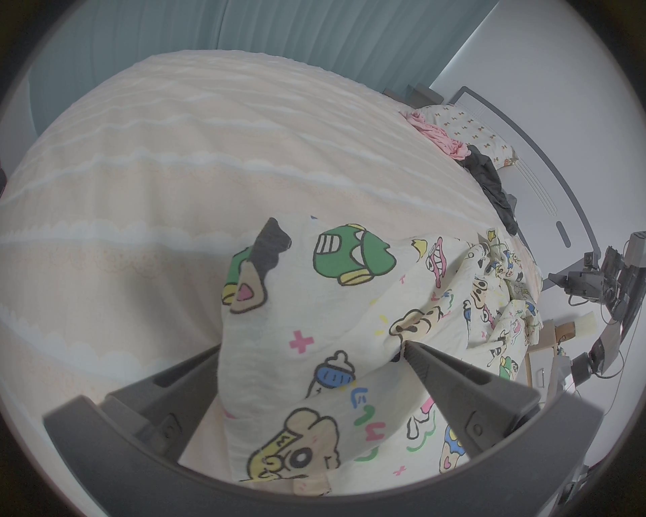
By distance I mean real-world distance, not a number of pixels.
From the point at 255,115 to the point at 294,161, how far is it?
101 millimetres

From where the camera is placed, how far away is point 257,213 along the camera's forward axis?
4.48 inches

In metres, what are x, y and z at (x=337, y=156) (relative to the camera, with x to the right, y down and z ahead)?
(0.018, -0.121, 0.187)

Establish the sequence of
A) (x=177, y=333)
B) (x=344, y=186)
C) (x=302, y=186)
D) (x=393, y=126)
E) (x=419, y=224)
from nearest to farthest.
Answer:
(x=177, y=333), (x=302, y=186), (x=344, y=186), (x=419, y=224), (x=393, y=126)

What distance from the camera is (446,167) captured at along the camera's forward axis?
0.416m

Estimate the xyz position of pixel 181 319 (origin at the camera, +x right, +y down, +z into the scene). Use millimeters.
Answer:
(-70, 30, 69)

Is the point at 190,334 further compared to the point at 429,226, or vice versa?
the point at 429,226

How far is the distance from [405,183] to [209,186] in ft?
0.787

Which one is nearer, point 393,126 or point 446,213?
point 446,213

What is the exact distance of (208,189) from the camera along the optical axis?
10.6cm

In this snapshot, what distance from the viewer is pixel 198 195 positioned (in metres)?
0.101

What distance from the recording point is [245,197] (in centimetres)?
11.5

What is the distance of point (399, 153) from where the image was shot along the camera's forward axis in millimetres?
281

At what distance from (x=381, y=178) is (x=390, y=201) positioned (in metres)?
0.039

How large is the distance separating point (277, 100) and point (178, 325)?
32.8 centimetres

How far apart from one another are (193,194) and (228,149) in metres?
0.061

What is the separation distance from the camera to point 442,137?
1.710 feet

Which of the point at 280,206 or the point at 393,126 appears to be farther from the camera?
the point at 393,126

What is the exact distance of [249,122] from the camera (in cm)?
15.9

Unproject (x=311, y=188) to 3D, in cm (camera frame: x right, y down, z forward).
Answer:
(-1.0, -6.1, 14.5)

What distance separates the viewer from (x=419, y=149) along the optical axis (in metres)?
0.371

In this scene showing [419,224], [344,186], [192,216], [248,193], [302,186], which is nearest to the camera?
[192,216]

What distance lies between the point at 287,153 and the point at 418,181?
21.3cm
